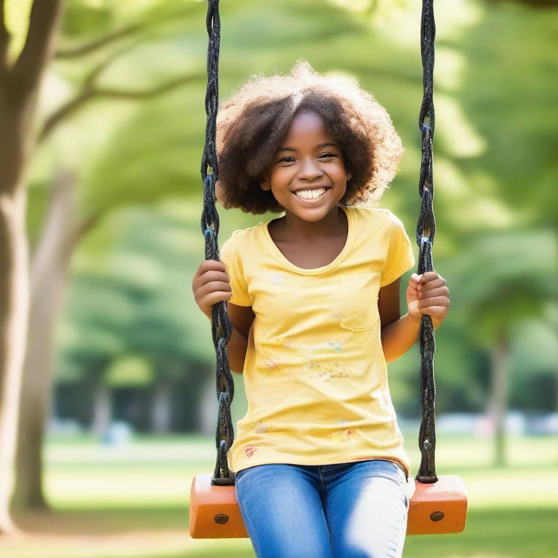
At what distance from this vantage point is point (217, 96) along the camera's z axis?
9.87 feet

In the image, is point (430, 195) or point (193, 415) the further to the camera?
point (193, 415)

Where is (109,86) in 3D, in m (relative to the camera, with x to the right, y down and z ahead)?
(-2.02, -2.28, 12.42)

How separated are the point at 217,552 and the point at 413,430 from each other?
94.5ft

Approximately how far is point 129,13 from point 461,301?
32.1ft

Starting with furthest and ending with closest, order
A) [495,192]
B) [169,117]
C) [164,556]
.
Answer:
[495,192]
[169,117]
[164,556]

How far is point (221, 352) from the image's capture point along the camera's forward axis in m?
2.87

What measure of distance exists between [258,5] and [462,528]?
10.3 meters

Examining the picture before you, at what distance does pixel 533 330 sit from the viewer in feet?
103

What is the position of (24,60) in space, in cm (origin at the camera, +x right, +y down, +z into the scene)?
(-197, -170, 811)

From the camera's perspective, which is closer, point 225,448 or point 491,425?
point 225,448

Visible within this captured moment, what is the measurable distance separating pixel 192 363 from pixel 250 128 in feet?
101

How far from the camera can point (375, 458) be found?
2.82 m

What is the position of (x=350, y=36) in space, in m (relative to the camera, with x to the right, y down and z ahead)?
(0.82, -2.77, 11.93)

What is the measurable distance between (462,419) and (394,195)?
28532 millimetres

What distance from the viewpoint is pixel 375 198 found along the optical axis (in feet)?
11.0

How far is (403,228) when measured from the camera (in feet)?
10.4

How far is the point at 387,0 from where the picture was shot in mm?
8976

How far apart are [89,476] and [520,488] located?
822 centimetres

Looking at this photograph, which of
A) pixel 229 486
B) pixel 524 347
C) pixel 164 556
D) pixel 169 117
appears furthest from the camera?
pixel 524 347

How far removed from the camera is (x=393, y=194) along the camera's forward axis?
525 inches

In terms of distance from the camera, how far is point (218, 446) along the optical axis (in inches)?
114
